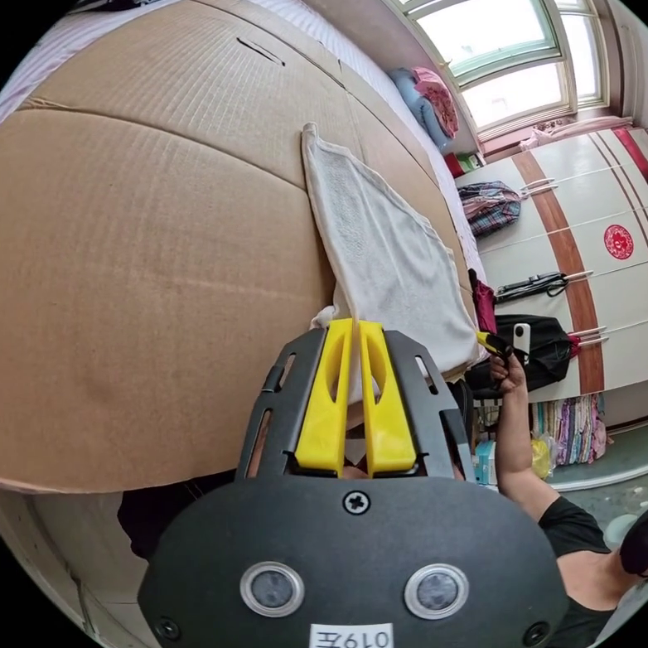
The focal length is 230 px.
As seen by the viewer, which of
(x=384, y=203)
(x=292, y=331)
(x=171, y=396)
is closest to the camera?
(x=171, y=396)

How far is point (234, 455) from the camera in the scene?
20.2 cm

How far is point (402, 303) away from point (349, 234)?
201 millimetres

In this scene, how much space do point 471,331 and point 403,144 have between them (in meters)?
0.936

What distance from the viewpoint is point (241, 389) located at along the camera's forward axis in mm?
224

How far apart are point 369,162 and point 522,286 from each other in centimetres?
284.4

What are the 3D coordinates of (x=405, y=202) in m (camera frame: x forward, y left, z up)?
(0.628, -0.243, 0.374)

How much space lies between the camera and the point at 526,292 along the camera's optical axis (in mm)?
2156

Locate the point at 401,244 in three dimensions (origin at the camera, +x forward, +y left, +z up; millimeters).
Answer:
(525, -185, 193)

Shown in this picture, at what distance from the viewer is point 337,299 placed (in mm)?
315

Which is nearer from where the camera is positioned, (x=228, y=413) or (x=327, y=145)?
(x=228, y=413)

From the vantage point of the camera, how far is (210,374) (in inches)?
8.09

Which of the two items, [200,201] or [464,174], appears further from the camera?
[464,174]

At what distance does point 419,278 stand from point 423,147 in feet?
4.463

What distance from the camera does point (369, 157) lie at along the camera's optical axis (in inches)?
22.09

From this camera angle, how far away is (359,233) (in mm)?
388

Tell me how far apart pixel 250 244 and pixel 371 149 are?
0.595m

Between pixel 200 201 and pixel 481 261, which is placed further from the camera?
pixel 481 261

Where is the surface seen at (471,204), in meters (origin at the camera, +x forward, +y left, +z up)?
(2.434, -1.912, 1.597)

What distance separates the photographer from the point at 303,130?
0.362m

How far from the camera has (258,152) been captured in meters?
0.289

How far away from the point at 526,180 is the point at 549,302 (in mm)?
1798

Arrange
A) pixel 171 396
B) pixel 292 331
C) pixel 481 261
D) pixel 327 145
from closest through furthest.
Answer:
pixel 171 396, pixel 292 331, pixel 327 145, pixel 481 261
